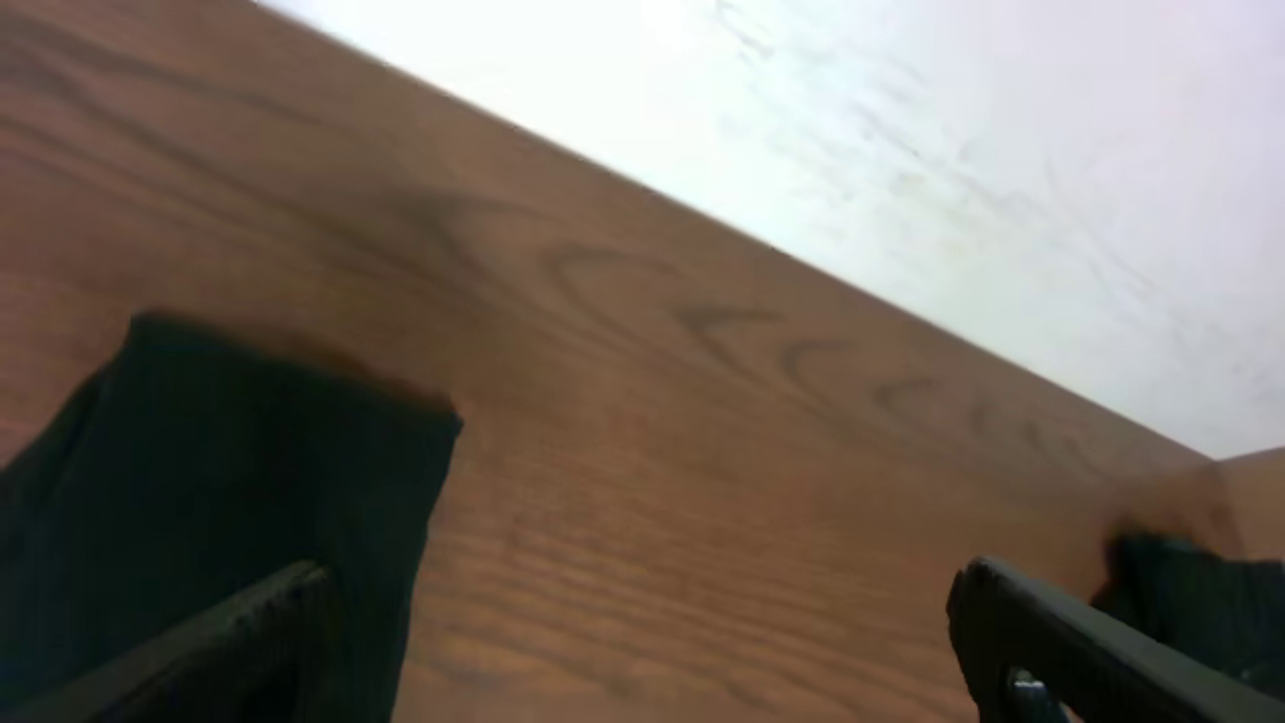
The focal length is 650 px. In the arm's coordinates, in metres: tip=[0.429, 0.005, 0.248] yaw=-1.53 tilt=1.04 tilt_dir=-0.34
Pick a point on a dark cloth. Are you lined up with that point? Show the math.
Dark cloth: pixel (221, 464)
Where the gripper would land, going straight down: (337, 657)
Error right in the picture ≈ -0.065 m
Error up in the picture ≈ 0.071 m
Picture right, in the arm's axes = (cos(yaw), sin(yaw)) = (cos(-1.53), sin(-1.53)) = (0.041, -0.999)
Picture up, in the arm's axes = (-sin(yaw), cos(yaw)) = (0.999, 0.041)
Move = error right × picture right + error up × picture up = -0.065 × (0.041, -0.999) + 0.071 × (0.999, 0.041) = (0.068, 0.068) m
Target = tip + move = (0.429, 0.005) + (0.068, 0.068) = (0.497, 0.073) m
Distance to move = √(0.068² + 0.068²) = 0.096 m
Lined up (within 0.02 m)? 0.096 ≥ 0.02, so no
